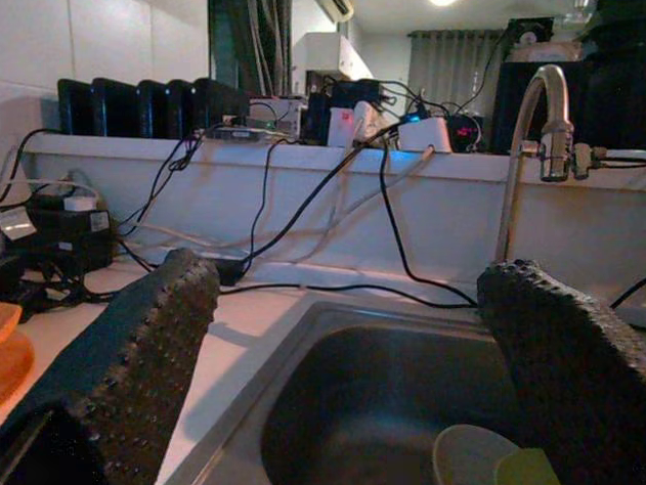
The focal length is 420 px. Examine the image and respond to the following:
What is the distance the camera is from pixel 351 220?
2.125ft

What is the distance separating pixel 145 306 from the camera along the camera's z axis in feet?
0.234

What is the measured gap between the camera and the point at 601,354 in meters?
0.067

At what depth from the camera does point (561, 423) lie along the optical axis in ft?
0.244

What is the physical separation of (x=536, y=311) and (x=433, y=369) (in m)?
0.527

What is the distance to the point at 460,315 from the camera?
606mm

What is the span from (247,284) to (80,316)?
242 millimetres

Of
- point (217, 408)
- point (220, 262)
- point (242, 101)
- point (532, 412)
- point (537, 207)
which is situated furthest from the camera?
point (242, 101)

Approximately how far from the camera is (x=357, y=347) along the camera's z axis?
22.45 inches

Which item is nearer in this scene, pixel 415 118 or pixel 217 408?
pixel 217 408

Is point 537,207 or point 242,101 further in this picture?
point 242,101

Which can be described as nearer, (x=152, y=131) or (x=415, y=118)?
(x=415, y=118)

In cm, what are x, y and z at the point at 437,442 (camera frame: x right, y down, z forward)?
(13.5, 23.6, 48.5)

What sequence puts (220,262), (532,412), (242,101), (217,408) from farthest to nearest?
(242,101)
(220,262)
(217,408)
(532,412)

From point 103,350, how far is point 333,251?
614mm

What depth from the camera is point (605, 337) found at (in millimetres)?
67

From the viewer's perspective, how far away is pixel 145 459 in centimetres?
6.8

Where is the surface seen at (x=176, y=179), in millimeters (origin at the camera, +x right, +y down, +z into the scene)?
(-257, -110, 715)

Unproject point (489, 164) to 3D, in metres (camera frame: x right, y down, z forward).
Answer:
(0.232, -0.109, 0.570)

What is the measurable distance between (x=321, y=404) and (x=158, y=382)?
0.504m

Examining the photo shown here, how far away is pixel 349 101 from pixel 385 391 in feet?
1.460

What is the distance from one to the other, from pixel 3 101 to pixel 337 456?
83.5 cm

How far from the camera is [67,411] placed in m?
0.055
